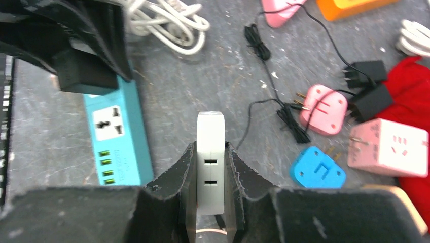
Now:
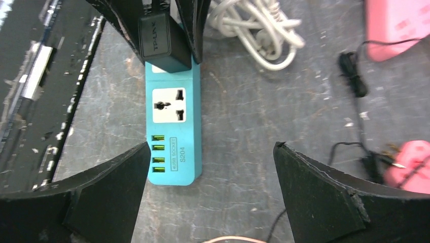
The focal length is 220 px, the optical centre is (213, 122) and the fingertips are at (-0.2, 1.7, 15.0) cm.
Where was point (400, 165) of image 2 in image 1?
[306, 108]
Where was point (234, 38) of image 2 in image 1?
[149, 35]
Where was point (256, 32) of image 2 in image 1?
[166, 25]
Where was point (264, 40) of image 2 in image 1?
[176, 30]
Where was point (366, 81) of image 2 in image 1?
[268, 46]
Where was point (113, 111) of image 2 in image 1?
[50, 126]
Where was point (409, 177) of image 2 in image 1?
[311, 115]
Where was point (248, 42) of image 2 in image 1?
[162, 35]
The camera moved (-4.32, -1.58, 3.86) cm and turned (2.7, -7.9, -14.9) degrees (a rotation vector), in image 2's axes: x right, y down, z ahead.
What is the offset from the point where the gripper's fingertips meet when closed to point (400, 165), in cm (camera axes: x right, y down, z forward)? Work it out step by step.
In image 1: (306, 108)
Lens distortion: small
Corrected for the turn = (306, 108) rotated by (-2.7, 7.9, 14.9) degrees = (343, 148)
Disparity in x = 343 − 400 = -57 px
Pixels from centre = 343 − 213 = 130 px
Depth = (focal length × move right − pixels from centre × move ahead) / disparity = (220 × (-4.32) − 130 × 3.86) / (-57) = (-950.4 − 501.8) / (-57) = -1452.2 / (-57) = 25.5 cm
Right of the camera ≈ 22.0 cm
Down from the camera ≈ 5.0 cm
Offset = (right, down, depth) − fingertips = (22.0, 5.0, 25.5) − (-0.2, 1.7, 15.0) = (22.2, 3.3, 10.5) cm
Would the fingertips close on that exact spot? no
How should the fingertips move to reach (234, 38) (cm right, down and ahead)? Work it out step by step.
In image 1: (149, 35)
Lens distortion: small
Corrected for the turn = (149, 35) rotated by (-2.7, 7.9, 14.9) degrees = (203, 39)
Disparity in x = 203 − 234 = -31 px
Pixels from centre = 203 − 213 = -10 px
Depth = (focal length × move right − pixels from centre × move ahead) / disparity = (220 × (-4.32) − (-10) × 3.86) / (-31) = (-950.4 − (-38.6)) / (-31) = -911.8 / (-31) = 29.4 cm
Right of the camera = (x − centre x) × depth / focal length = (234 − 213) × 29.4 / 220 = 2.8 cm
Down from the camera = (y − centre y) × depth / focal length = (38 − 122) × 29.4 / 220 = -11.2 cm
Offset = (right, down, depth) − fingertips = (2.8, -11.2, 29.4) − (-0.2, 1.7, 15.0) = (3.0, -12.9, 14.4) cm
Would the fingertips close on that exact spot? no
